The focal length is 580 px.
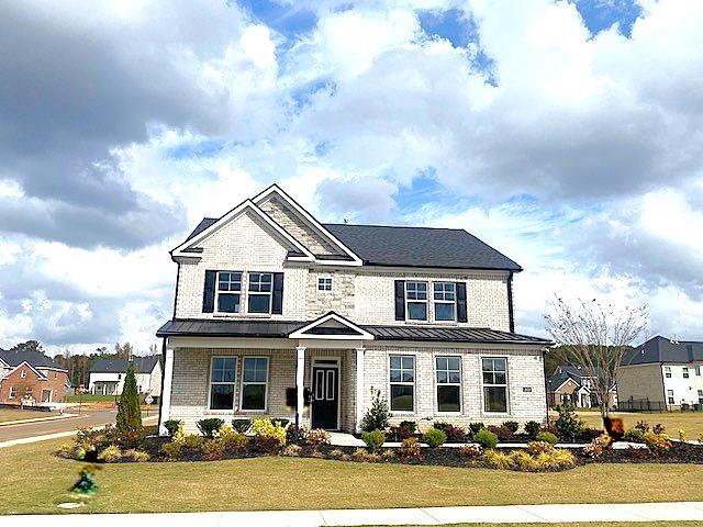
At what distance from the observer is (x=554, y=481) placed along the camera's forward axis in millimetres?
13367

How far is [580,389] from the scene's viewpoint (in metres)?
75.2

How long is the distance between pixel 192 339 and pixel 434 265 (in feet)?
33.6

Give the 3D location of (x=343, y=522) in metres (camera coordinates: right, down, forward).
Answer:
(-0.13, 4.15, 9.35)

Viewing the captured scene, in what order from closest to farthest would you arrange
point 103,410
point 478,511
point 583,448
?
1. point 478,511
2. point 583,448
3. point 103,410

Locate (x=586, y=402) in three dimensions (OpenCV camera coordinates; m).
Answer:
(30.27, 17.93, 75.19)

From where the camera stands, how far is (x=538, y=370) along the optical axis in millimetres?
21938

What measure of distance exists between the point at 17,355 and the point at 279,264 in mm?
69056

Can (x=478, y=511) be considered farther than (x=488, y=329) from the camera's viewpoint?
No

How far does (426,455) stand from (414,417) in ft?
16.0

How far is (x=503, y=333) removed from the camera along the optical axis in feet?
77.2

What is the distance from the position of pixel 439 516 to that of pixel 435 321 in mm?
14396

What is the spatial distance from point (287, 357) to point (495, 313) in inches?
356

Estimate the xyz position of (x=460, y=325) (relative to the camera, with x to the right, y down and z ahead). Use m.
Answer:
(4.49, 2.55, 23.95)

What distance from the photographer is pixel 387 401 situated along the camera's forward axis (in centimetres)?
2106

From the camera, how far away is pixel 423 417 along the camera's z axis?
69.3ft

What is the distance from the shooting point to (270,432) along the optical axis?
17.3 meters

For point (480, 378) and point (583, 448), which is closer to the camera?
point (583, 448)

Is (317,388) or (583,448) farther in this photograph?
(317,388)

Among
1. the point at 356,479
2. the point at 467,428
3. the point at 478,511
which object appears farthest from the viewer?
the point at 467,428

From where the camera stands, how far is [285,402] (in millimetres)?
21141

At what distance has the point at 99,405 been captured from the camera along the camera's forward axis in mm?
68750

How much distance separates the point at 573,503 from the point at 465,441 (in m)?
7.78
